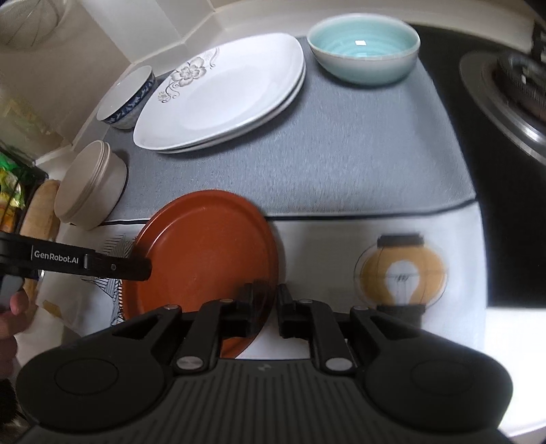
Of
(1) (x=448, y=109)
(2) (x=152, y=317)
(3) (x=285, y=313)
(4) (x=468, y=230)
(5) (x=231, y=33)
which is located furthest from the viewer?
(5) (x=231, y=33)

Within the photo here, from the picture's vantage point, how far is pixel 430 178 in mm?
167

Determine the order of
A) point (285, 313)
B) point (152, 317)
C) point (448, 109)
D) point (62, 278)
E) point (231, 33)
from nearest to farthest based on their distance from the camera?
point (152, 317)
point (285, 313)
point (448, 109)
point (62, 278)
point (231, 33)

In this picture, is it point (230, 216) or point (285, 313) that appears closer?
point (285, 313)

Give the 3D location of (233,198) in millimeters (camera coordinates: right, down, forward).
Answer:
(-28, -24, 189)

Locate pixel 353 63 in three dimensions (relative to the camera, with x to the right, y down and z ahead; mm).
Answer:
(76, -154, 187)

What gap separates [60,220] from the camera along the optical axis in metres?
0.260

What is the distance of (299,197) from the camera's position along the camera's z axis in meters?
0.200

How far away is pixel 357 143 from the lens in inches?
7.93

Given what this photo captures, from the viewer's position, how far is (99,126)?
367 mm

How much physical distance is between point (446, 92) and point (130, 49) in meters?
0.553

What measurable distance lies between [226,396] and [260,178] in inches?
7.55

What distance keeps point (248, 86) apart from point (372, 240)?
22.7cm

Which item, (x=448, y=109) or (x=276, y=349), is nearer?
(x=276, y=349)

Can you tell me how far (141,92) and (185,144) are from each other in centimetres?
18.1

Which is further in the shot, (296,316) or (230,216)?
(230,216)

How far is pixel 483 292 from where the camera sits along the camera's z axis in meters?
0.122

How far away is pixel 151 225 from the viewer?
0.681 feet

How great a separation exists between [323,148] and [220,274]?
0.135 meters

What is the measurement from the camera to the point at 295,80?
0.204 metres

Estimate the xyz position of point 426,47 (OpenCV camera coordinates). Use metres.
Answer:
(0.211, -0.248, 0.225)

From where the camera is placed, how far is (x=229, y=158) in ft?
0.795

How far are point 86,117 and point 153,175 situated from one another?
0.859ft
